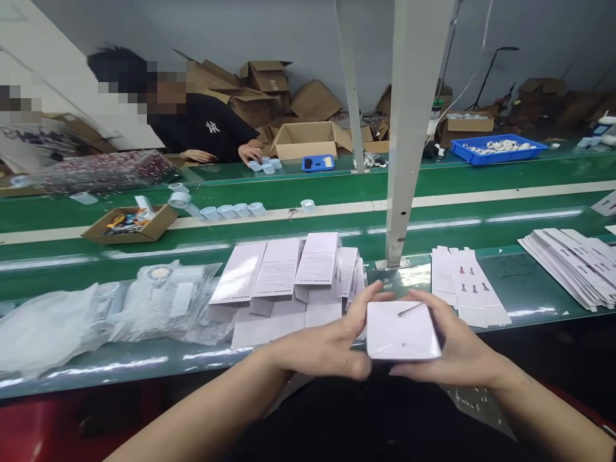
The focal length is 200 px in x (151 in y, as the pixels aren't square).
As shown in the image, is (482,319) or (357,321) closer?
(357,321)

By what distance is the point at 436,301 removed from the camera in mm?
204

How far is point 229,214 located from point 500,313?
1054 mm

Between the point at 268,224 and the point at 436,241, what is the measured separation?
67.2cm

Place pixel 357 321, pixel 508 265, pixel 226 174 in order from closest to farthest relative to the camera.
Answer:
pixel 357 321, pixel 508 265, pixel 226 174

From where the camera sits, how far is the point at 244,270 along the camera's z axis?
1.548 ft

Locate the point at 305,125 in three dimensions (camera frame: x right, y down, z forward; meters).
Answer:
(-0.013, -1.090, 1.659)

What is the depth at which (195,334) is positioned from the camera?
60.6 centimetres

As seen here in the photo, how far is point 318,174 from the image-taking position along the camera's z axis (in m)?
1.124

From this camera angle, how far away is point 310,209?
0.890 meters

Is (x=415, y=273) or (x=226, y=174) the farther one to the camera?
(x=226, y=174)

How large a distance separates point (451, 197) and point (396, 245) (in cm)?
50.7

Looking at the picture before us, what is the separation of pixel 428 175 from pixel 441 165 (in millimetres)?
97

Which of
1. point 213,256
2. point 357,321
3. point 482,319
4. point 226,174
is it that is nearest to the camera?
point 357,321

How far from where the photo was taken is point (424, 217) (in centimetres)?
69.1

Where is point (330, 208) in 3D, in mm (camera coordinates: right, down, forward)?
(93, -128, 884)

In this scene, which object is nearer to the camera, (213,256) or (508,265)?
(508,265)

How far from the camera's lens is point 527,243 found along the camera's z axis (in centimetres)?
50.9

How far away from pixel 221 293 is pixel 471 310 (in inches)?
23.20

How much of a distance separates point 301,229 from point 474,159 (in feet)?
3.365

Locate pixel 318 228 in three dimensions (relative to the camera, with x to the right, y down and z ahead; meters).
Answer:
(0.044, -0.015, 0.824)

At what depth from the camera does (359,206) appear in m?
0.865

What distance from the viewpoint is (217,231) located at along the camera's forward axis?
98.9cm
